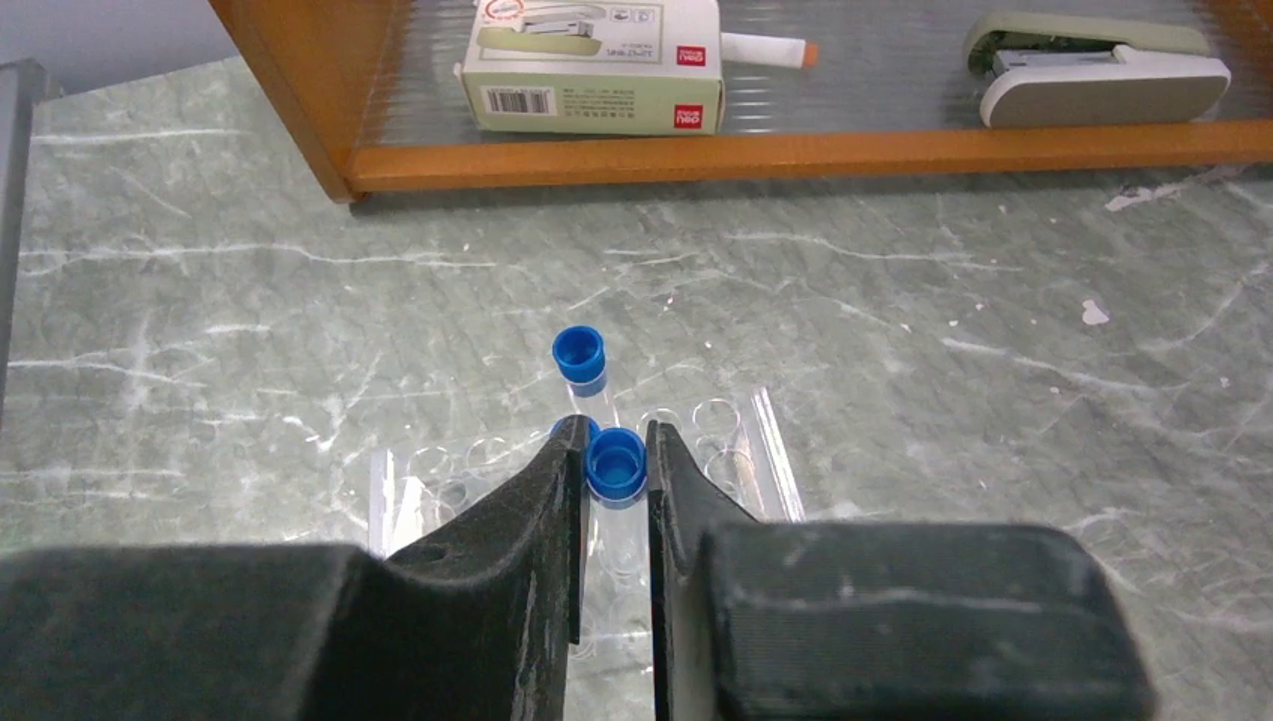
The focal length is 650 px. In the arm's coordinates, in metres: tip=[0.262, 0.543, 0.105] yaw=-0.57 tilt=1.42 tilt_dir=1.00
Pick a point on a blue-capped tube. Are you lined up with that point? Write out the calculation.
Blue-capped tube: pixel (616, 470)
Spot straight below the gripper: (631, 549)
Gap right in the image ~ -0.001 m
Gap up in the image ~ -0.010 m (as if seen from straight overhead; perspective puts the point's pixel above the landing spot)
Image right, in the arm's axes = (cos(yaw), sin(yaw)) = (cos(-0.57), sin(-0.57)) = (0.842, -0.540)
Image up, in the arm's axes = (-sin(yaw), cos(yaw)) = (0.540, 0.842)
Move = gap right * image right + gap up * image up = -0.001 * (0.842, -0.540) + (-0.010) * (0.540, 0.842) = (-0.006, -0.008) m
Goal = tip + move = (0.262, 0.543) + (-0.006, -0.008) = (0.256, 0.535) m
Distance to move = sqrt((-0.006)**2 + (-0.008)**2) = 0.010 m
Lined up (within 0.02 m)? 0.010 < 0.02, so yes
